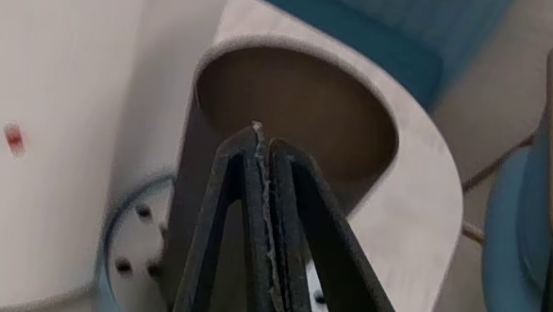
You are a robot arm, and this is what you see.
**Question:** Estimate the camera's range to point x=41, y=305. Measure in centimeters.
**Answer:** 31.1

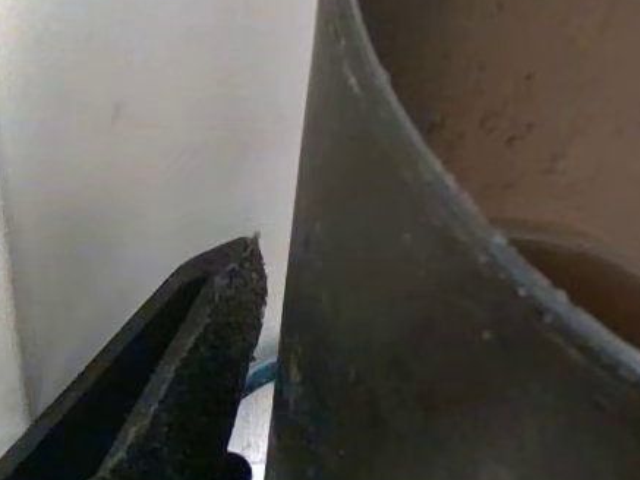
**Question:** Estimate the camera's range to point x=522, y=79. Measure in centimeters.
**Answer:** 14.8

